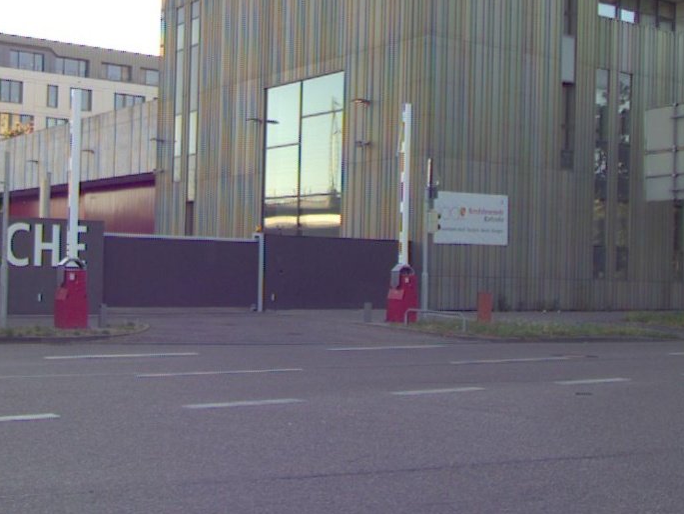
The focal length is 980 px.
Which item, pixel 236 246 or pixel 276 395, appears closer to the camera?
pixel 276 395

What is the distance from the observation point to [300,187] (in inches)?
1473

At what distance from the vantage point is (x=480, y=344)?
1988 centimetres

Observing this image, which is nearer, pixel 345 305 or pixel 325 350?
pixel 325 350

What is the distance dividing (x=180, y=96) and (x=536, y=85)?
16112mm

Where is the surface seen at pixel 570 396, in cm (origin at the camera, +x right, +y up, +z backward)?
(251, -150, -1167)

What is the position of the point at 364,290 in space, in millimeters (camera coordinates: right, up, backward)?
(648, -1017, -31636)

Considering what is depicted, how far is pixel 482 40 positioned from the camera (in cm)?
3423

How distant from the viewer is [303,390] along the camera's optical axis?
37.7ft

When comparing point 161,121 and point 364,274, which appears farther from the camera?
point 161,121

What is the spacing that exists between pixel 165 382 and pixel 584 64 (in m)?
28.9

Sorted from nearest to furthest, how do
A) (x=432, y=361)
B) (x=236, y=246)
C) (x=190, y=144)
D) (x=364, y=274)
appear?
1. (x=432, y=361)
2. (x=236, y=246)
3. (x=364, y=274)
4. (x=190, y=144)

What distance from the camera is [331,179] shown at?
137ft

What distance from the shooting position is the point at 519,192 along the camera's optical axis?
3551 centimetres

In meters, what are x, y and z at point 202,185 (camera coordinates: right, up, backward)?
(-6.10, 2.99, -42.34)

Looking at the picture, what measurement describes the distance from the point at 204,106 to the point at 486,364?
29118mm

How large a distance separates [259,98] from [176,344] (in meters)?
22.8

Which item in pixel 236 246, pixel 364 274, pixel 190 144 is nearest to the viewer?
pixel 236 246

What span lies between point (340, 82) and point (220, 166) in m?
8.18

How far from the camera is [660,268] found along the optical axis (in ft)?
134

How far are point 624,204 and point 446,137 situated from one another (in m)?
9.47

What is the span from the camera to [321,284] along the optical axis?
3045 cm

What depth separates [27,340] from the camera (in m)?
17.7
